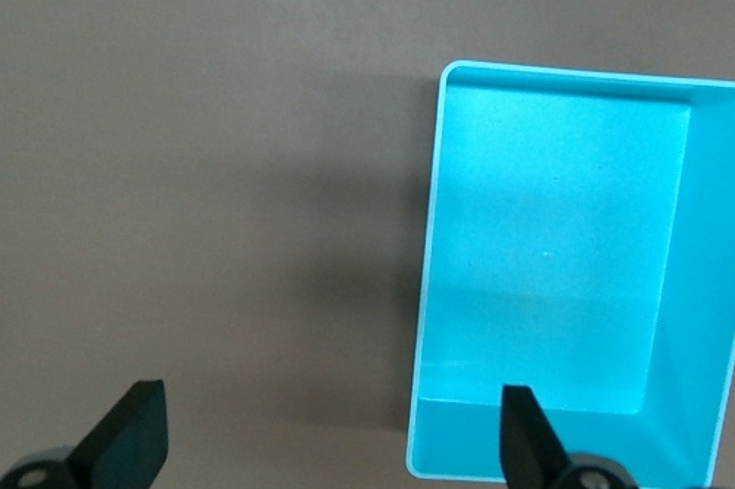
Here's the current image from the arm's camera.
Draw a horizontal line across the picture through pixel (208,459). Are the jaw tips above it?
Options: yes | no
yes
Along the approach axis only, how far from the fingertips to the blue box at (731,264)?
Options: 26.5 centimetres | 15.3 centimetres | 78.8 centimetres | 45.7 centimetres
26.5 centimetres
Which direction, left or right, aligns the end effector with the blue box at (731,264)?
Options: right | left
right
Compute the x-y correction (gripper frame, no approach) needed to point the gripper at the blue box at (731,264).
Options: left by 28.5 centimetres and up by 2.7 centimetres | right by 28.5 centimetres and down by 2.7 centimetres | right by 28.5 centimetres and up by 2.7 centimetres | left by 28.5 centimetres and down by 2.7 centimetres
right by 28.5 centimetres and down by 2.7 centimetres
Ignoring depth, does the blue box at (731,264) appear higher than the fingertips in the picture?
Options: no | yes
yes
